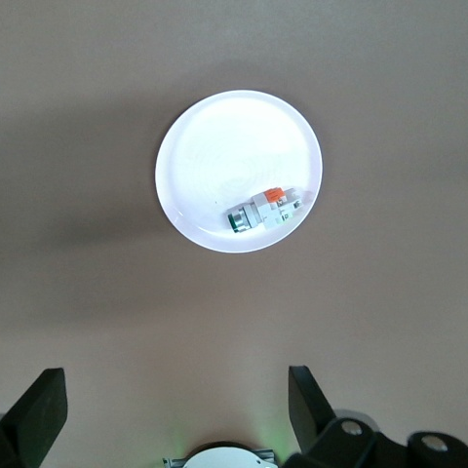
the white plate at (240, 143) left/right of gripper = right
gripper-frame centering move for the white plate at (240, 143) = 6 centimeters to the right; 13 centimeters up
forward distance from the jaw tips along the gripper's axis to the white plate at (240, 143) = 27 centimeters
